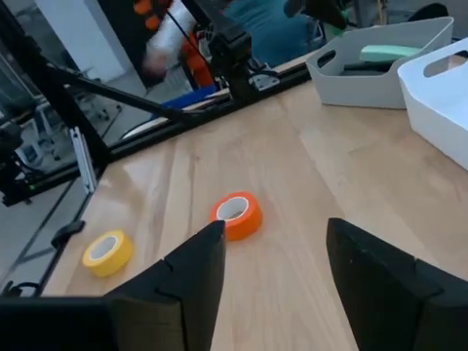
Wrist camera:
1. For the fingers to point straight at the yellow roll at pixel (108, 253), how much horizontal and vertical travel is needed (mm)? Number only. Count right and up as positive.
-188, -181
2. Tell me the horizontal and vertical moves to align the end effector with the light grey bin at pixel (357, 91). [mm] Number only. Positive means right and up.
165, 8
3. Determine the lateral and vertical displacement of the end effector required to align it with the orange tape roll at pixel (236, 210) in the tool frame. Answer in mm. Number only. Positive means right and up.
-21, -124
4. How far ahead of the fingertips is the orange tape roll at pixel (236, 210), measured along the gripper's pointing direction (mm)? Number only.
261
